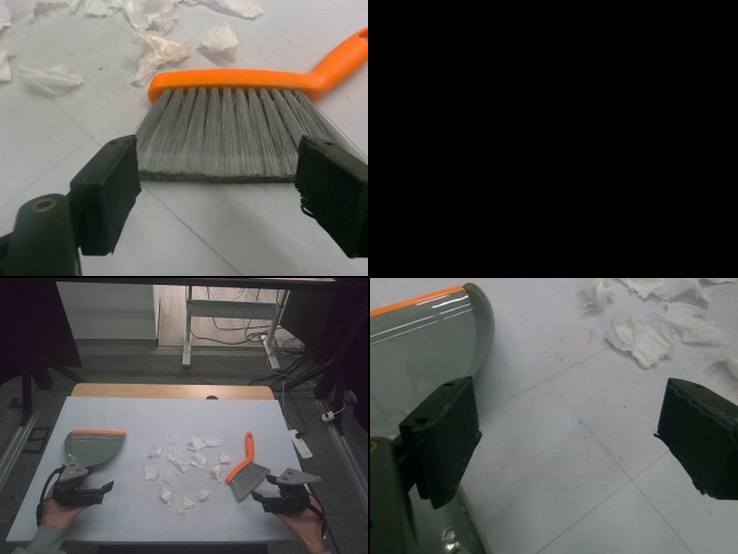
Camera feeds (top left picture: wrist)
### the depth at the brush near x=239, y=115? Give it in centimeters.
15.4

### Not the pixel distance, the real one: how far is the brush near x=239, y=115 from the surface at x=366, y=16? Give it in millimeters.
195

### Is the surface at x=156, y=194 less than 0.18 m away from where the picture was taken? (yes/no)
yes

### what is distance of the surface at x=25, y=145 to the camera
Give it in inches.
6.5

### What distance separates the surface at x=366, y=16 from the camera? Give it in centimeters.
23.4

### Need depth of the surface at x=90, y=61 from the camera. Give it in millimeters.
209

